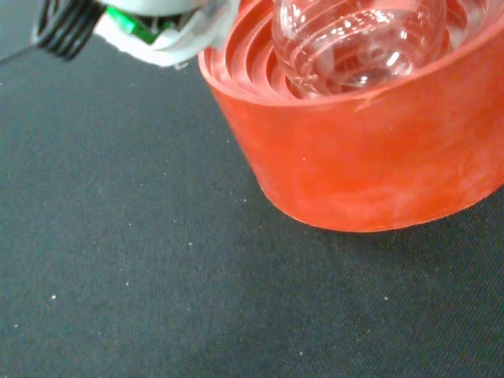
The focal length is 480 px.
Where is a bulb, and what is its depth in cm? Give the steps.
Position in the image: (339, 46)
Edge pixels: (275, 48), (440, 48)
Size in pixels = 440 − 275 = 165 px
Actual size ≈ 4.8 cm
Distance = focal length × actual size ÷ size in pixels = 480 × 4.8 ÷ 165 = 14.0 cm
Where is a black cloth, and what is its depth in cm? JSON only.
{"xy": [151, 263], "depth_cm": 16.6}
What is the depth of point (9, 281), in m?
0.185
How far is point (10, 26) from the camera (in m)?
0.402
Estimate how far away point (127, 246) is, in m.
0.176
